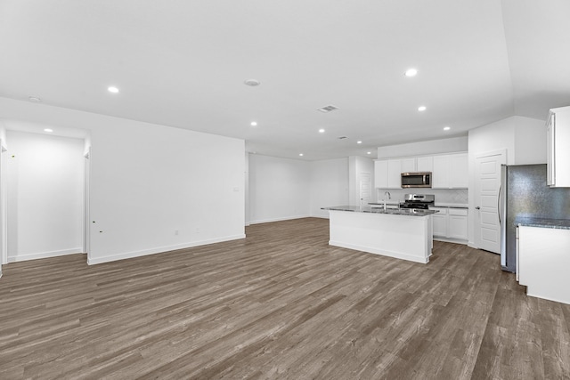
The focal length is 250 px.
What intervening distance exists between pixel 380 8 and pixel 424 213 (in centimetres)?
372

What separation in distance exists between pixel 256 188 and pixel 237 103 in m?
6.03

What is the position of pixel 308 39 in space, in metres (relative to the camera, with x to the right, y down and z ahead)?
(0.22, -1.41, 2.30)

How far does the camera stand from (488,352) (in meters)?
2.07

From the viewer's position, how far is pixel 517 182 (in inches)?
156

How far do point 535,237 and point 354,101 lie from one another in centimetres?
306

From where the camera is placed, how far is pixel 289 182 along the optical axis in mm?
11148

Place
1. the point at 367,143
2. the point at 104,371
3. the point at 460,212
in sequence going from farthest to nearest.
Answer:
1. the point at 367,143
2. the point at 460,212
3. the point at 104,371

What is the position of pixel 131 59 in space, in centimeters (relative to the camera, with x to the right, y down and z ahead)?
(-166, -142, 265)

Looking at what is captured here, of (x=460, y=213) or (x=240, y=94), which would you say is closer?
(x=240, y=94)

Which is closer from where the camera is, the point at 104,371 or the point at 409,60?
the point at 104,371

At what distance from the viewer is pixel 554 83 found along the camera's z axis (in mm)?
2951

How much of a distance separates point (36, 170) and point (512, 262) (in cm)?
891

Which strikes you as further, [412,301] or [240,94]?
[240,94]

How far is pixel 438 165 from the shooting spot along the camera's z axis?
6.61 m

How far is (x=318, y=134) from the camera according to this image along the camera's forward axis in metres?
6.30

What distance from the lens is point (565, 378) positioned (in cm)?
180

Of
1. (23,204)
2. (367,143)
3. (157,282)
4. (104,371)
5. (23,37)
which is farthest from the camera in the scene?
(367,143)

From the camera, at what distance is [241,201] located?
6.84 meters

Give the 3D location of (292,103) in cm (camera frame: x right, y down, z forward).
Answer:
(12, -142, 403)

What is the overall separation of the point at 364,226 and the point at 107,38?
506 cm

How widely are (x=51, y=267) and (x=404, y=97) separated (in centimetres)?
673

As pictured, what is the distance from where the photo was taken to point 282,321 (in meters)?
2.55
